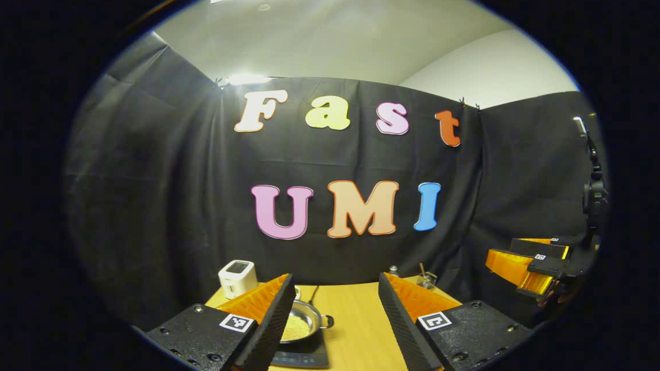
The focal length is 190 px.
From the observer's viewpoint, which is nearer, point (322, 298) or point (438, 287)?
point (322, 298)

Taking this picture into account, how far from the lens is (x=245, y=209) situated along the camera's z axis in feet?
2.752

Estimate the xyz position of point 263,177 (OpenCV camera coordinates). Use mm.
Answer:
(-319, -46, 843)

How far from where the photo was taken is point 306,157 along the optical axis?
2.786 ft

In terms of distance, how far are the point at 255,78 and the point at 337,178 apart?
903 mm

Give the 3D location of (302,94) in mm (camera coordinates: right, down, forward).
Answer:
(-151, -562, 882)

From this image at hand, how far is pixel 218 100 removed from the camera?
0.876 metres

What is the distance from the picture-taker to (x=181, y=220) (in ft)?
2.175

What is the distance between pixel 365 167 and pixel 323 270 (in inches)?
24.90

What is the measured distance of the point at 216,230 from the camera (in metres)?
0.822

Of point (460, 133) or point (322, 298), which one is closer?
point (322, 298)

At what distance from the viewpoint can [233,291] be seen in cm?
57.0

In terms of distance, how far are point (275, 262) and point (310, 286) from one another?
0.760 feet

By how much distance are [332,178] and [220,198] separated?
1.952 ft

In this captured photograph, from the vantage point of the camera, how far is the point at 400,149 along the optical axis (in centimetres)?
86.6

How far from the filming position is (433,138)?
876 millimetres

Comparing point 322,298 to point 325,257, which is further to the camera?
point 325,257
